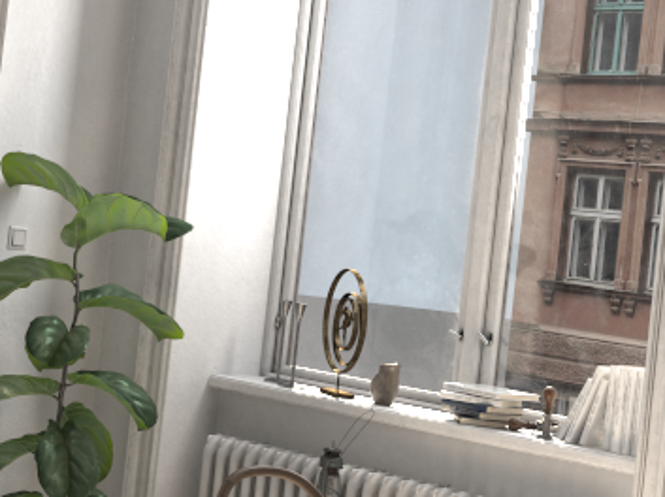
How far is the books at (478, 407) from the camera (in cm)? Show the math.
Edge pixels: (444, 405), (522, 409)
Real size: about 24.0 cm
Size in pixels = sqrt((522 - 444)^2 + (409 - 405)^2) = 78 px
Focal length: about 1670 px
Depth = focal length * real size / size in pixels = 1670 * 24.0 / 78 = 513.8 cm
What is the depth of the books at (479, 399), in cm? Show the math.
Edge pixels: (440, 396), (528, 396)
Real size: about 27.0 cm
Size in pixels = 528 - 440 = 88 px
Depth = focal length * real size / size in pixels = 1670 * 27.0 / 88 = 512.4 cm
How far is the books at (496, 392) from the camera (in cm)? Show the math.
Edge pixels: (441, 388), (538, 400)
Real size: about 30.3 cm
Size in pixels = sqrt((538 - 441)^2 + (400 - 388)^2) = 98 px
Depth = focal length * real size / size in pixels = 1670 * 30.3 / 98 = 516.3 cm
